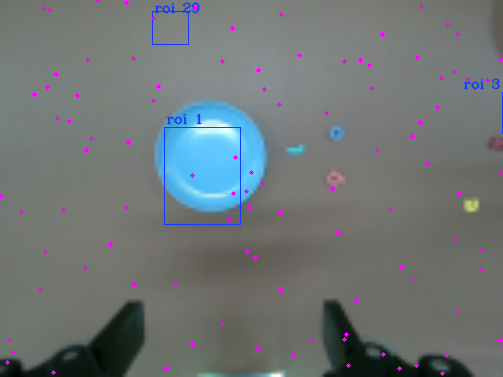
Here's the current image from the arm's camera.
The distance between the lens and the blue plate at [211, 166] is 57.0 centimetres.
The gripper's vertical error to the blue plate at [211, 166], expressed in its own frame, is 7.3 centimetres up.
